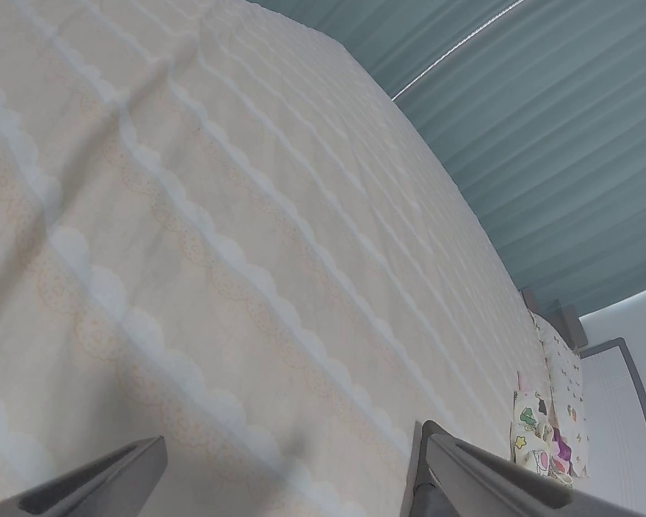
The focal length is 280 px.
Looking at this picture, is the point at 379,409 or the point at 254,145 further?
the point at 254,145

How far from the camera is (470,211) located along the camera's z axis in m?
1.116

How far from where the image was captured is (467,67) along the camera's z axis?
3.840ft

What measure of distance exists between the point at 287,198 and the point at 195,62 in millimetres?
185

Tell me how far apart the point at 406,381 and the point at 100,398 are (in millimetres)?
239

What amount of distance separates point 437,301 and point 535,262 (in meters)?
1.529

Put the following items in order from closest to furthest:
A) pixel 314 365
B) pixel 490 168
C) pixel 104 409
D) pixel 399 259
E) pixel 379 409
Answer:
pixel 104 409 < pixel 314 365 < pixel 379 409 < pixel 399 259 < pixel 490 168

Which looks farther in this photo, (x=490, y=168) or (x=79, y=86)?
(x=490, y=168)

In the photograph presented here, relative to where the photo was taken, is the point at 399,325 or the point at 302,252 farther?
the point at 399,325

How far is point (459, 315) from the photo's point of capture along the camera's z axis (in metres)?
0.429

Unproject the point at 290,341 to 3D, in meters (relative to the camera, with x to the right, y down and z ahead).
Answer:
(-0.020, 0.051, 0.172)

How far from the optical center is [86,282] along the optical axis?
103 mm

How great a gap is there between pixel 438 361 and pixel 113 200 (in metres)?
0.339

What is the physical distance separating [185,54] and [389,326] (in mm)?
343

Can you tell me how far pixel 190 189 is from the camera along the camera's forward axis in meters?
0.174

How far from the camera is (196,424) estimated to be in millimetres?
108

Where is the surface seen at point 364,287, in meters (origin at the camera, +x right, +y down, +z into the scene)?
(0.039, 0.026, 0.263)

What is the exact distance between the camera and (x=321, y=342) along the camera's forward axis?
191mm

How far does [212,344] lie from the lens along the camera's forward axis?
0.442ft

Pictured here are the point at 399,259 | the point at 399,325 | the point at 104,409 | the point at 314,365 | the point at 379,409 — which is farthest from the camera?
the point at 399,259

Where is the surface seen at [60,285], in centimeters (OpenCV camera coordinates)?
(-11.3, 0.7, 9.4)

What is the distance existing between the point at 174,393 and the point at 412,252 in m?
0.345

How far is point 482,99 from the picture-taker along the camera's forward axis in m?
1.217
